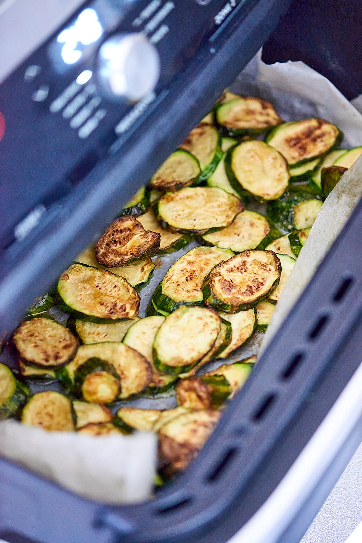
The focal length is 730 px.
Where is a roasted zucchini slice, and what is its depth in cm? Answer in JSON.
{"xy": [119, 360], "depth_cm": 44.0}
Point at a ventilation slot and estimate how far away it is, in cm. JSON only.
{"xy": [222, 465], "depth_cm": 32.9}
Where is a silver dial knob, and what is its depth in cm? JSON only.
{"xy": [128, 67], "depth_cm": 36.7}
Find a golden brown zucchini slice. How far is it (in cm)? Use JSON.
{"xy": [198, 209], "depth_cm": 53.0}
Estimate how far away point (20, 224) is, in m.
0.365
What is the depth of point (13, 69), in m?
0.339
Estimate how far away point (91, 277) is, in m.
0.485
